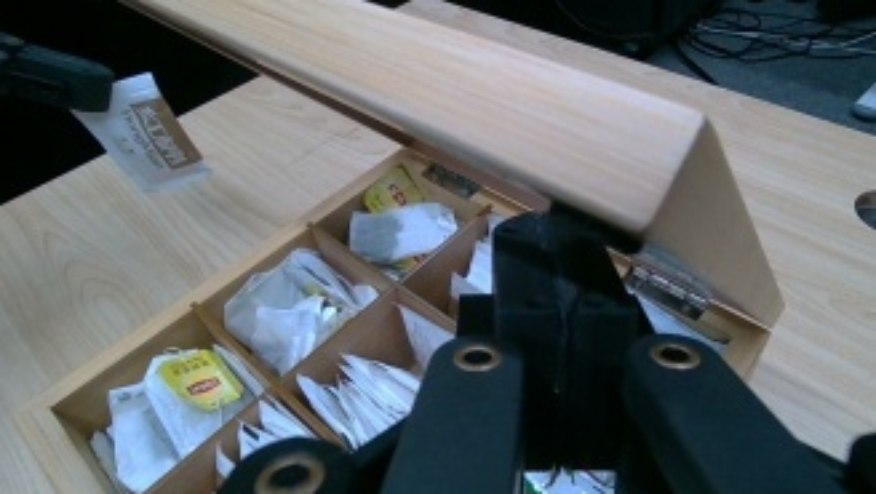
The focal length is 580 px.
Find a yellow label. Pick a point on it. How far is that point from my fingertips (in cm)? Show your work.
Where the fingertips would meet: at (536, 252), depth ≈ 11.2 cm
Yellow label: at (198, 377), depth ≈ 26.1 cm
Forward = object depth - fingertip depth = 26.1 - 11.2 = 14.9 cm
Right of the fingertips ≈ -14.1 cm
Down from the fingertips ≈ 6.6 cm
Distance = √(forward² + right² + down²) = √(14.9² + (-14.1)² + 6.6²) = 21.5 cm
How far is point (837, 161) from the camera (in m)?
0.435
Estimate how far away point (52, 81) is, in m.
0.294
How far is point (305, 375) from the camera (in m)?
0.250
